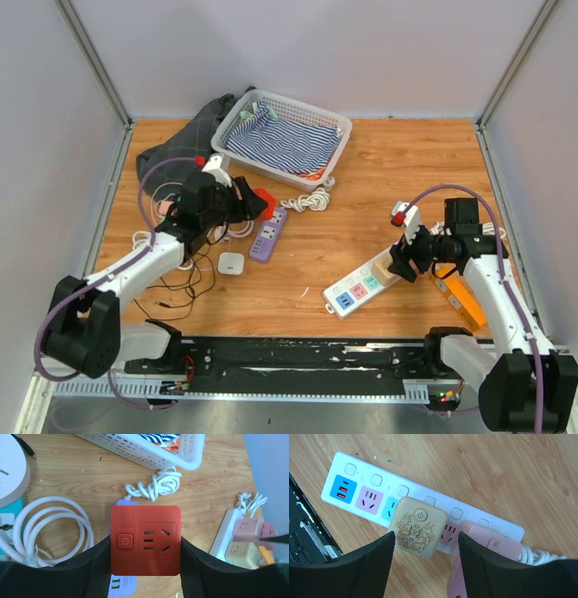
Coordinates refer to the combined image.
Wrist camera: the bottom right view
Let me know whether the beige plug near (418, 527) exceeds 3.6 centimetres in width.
Yes.
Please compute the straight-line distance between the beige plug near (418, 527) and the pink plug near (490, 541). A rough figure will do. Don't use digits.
Eight centimetres.
